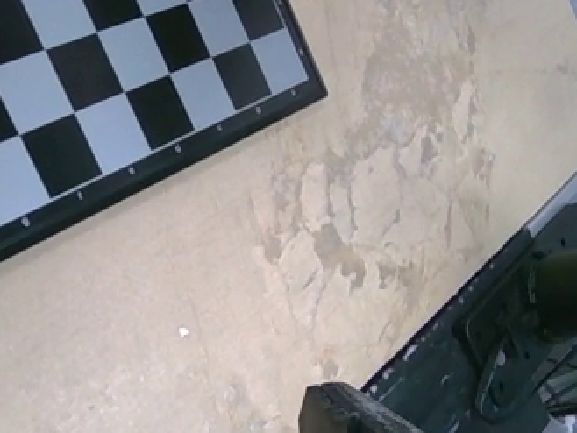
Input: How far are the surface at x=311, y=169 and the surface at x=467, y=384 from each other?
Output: 18.9 cm
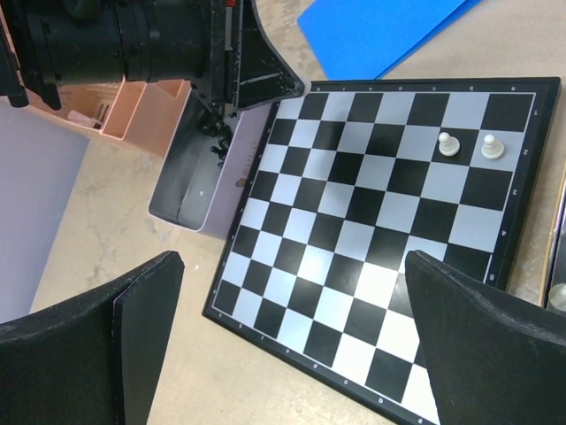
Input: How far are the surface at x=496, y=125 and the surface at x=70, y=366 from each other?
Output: 31.8 cm
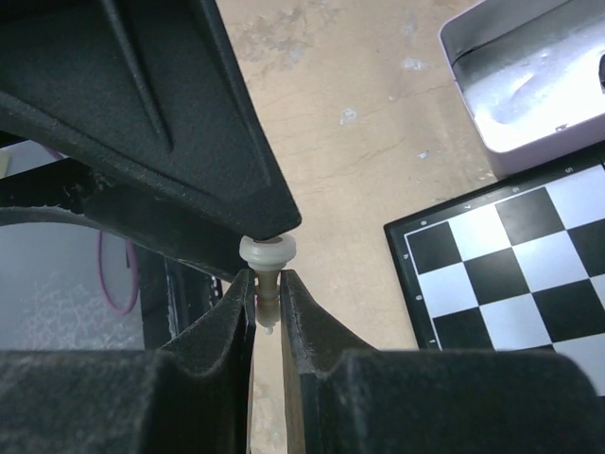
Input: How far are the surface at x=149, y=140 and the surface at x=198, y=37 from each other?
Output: 3.1 cm
